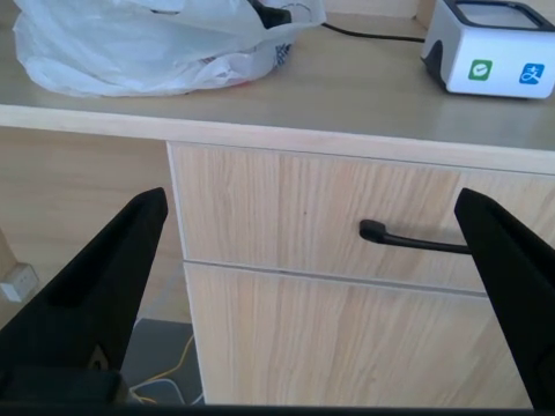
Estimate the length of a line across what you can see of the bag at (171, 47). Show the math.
Actual span: about 23.9 cm
Edge pixels: (16, 47), (289, 47)
Apparent span = 289 - 16 = 273 px
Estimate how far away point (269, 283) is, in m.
0.393
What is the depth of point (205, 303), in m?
0.423
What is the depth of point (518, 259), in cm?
9.6
